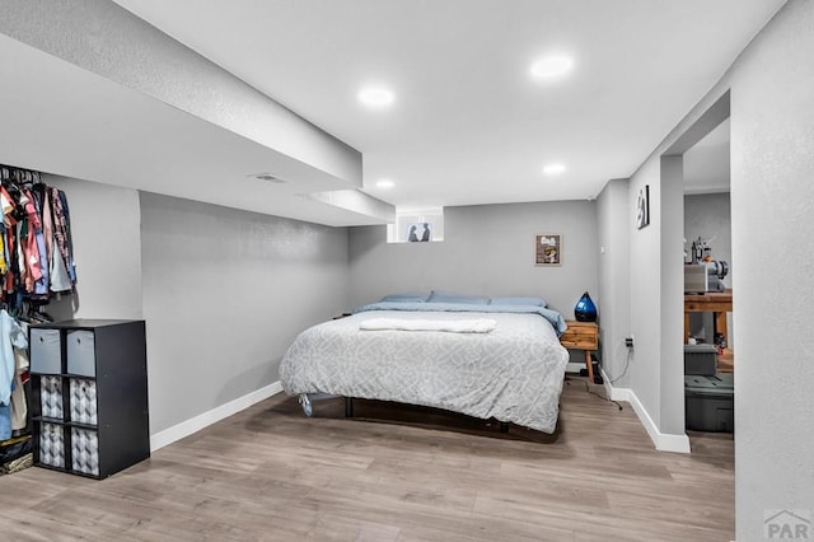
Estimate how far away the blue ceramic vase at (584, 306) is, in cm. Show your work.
Opposite edges: (586, 291), (586, 322)
Actual size ≈ 36.3 cm
Apparent size = 322 - 291 = 31 px
Focal length ≈ 410 px
Depth = focal length * actual size / apparent size = 410 * 36.3 / 31 = 480.1 cm
